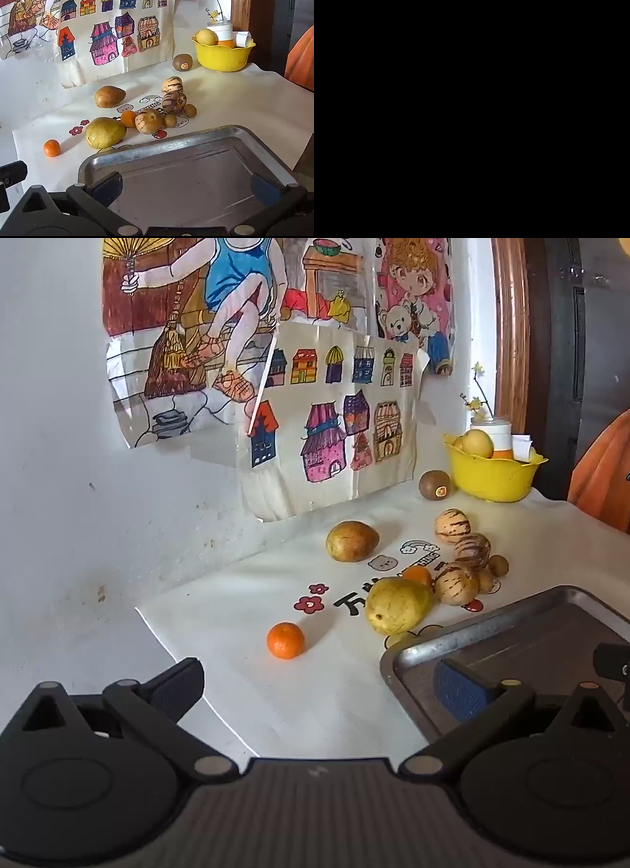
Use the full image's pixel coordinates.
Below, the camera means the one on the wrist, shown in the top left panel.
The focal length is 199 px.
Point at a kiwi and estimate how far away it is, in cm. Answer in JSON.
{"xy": [182, 62], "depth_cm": 60.0}
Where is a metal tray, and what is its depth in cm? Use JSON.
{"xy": [142, 152], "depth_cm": 32.2}
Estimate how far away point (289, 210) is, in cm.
6.7
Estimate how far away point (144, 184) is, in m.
0.279
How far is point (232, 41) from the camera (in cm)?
58.0
